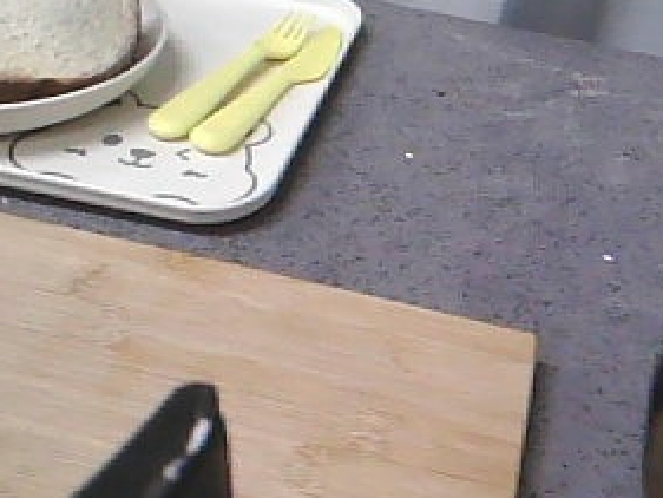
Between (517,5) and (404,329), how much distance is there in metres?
0.379

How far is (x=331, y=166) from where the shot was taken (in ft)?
1.872

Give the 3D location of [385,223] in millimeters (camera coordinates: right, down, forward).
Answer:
(25, -12, 535)

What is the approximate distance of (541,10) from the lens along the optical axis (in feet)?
2.487

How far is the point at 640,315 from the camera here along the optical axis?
0.498 meters

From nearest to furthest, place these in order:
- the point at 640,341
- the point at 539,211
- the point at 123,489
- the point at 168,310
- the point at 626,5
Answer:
the point at 123,489 → the point at 168,310 → the point at 640,341 → the point at 539,211 → the point at 626,5

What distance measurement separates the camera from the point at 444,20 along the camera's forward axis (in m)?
0.736

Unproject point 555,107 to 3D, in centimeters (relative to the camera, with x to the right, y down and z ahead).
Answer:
(12.8, -8.0, 65.2)

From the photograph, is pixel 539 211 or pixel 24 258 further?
pixel 539 211

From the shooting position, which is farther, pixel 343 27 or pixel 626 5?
pixel 626 5

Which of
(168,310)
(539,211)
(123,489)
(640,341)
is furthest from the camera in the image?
(539,211)

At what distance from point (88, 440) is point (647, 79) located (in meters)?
0.442

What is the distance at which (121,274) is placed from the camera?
1.496 ft

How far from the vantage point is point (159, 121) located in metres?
0.572

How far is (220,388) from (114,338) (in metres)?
0.045

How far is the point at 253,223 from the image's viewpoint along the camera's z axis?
523 mm

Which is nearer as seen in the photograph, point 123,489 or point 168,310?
point 123,489

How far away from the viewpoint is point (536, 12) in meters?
0.759

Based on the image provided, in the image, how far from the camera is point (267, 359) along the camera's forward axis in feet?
1.393

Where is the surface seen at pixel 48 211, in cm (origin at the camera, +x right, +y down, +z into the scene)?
(-12.1, -1.7, 51.4)

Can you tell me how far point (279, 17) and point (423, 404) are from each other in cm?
34.8

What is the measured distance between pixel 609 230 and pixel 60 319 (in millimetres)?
261

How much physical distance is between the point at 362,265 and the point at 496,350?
0.285 ft
